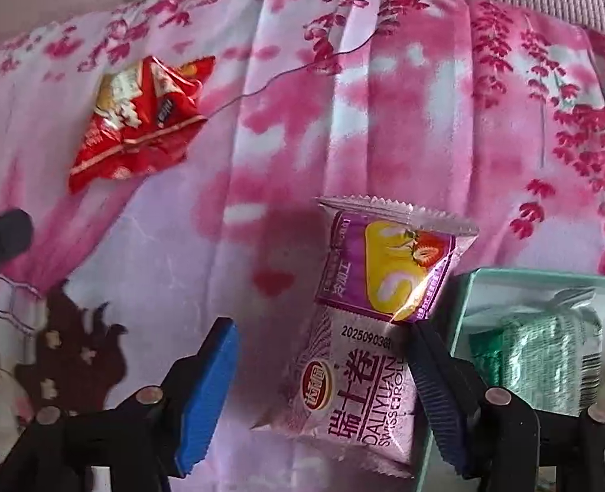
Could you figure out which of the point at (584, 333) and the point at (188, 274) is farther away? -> the point at (188, 274)
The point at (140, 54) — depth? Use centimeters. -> 18.3 centimetres
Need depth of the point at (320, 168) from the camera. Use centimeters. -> 15.8 centimetres
